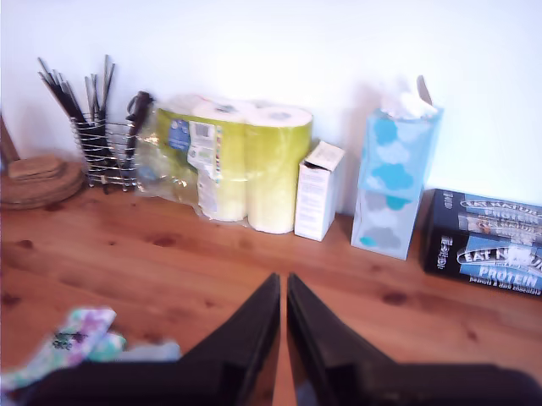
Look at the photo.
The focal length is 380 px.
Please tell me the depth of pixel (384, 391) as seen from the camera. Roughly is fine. about 5cm
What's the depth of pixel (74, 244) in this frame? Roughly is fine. about 68cm
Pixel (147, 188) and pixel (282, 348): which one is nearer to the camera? pixel (282, 348)
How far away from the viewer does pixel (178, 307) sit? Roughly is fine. about 55cm
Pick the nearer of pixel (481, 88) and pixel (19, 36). pixel (481, 88)
